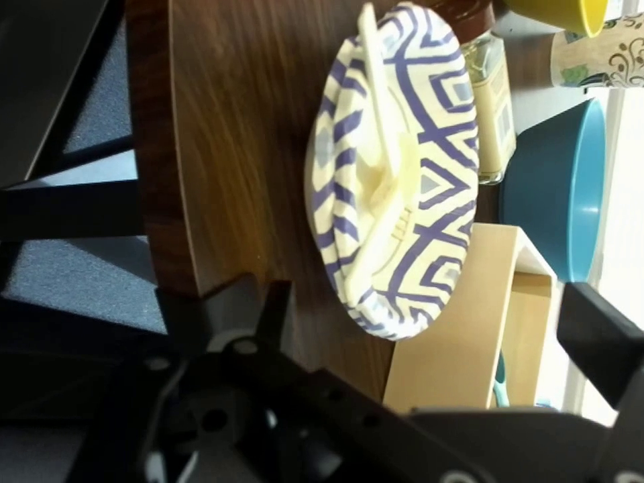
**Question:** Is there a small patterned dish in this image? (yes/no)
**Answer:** Yes

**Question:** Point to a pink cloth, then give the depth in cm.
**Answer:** I can't see the pink cloth here.

